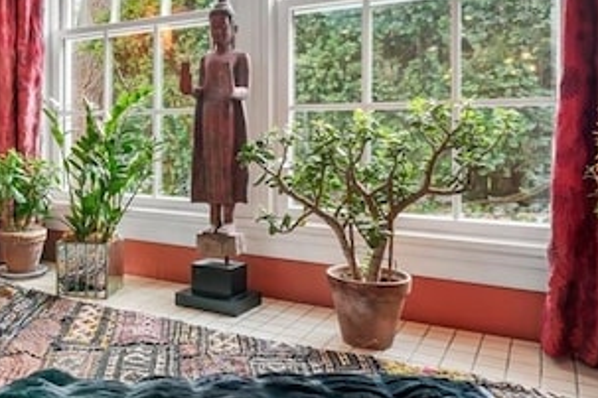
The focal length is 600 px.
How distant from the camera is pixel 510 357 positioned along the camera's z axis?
6.40ft

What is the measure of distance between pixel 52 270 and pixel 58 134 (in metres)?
0.66

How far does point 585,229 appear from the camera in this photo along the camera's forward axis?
190cm

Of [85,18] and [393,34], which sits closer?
[393,34]

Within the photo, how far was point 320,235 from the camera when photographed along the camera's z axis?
2314 mm

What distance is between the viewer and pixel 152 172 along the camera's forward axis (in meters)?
2.70

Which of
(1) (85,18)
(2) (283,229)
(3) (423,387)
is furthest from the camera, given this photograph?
(1) (85,18)

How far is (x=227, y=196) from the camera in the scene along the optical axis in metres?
2.12

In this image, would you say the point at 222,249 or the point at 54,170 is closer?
the point at 222,249

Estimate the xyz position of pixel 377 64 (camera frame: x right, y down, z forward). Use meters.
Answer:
(0.28, -0.51, 2.31)

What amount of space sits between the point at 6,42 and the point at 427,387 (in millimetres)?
2497

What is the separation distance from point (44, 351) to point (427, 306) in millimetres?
1309

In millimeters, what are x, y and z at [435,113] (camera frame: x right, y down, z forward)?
(387, -262, 1887)

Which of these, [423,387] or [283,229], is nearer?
[423,387]

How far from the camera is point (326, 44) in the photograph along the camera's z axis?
2.36 metres

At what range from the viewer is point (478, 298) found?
215 cm

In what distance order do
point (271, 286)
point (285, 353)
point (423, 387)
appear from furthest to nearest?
1. point (271, 286)
2. point (285, 353)
3. point (423, 387)

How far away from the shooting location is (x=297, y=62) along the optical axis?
2.41 metres

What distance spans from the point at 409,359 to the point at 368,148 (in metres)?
0.74

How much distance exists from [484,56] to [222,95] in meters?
0.90

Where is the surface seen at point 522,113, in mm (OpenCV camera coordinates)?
(708, -293, 2150)

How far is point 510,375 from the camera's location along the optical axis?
181cm

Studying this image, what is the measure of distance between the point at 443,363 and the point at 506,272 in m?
0.42
